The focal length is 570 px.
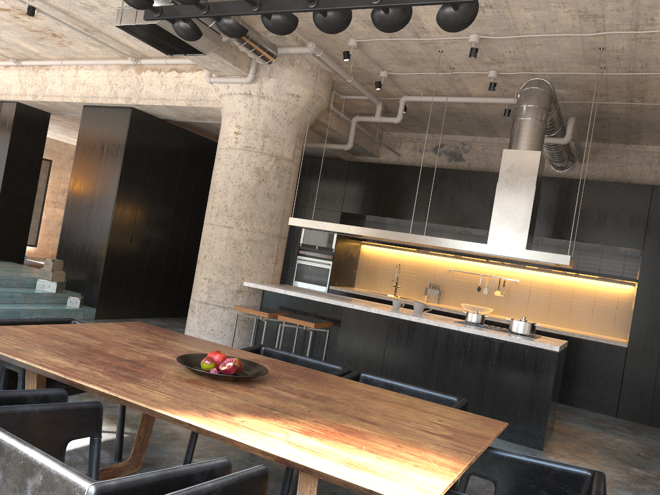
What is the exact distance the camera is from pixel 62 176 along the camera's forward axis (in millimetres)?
16935

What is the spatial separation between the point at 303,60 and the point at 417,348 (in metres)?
3.60

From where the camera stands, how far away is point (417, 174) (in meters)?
8.79

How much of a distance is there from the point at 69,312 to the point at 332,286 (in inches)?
154

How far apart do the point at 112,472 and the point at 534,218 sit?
4.54 m

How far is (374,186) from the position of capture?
9.11 meters

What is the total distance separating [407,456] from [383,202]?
7217 millimetres

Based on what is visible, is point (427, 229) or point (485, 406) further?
point (427, 229)

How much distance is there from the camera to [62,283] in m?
7.86

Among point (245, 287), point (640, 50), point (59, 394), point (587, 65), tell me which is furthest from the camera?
point (245, 287)

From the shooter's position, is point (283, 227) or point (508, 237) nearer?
point (508, 237)

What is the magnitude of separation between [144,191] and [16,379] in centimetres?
562

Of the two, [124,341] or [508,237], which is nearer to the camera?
[124,341]

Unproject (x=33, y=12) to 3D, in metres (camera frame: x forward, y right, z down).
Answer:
(6.16, -3.19, -2.53)

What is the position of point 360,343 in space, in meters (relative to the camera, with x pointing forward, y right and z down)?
(6.00, 0.32, 1.00)

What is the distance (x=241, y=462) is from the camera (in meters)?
3.67

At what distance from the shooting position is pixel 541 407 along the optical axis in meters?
5.15

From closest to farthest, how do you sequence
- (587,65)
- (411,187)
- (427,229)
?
1. (587,65)
2. (411,187)
3. (427,229)

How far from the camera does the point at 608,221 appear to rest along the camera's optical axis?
24.8 ft

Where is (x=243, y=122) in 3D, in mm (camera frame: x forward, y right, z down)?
(6903, -1039, -1506)

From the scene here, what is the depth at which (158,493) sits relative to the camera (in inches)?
61.7

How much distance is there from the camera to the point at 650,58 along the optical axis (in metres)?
5.49

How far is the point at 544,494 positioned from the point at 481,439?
1.08 feet
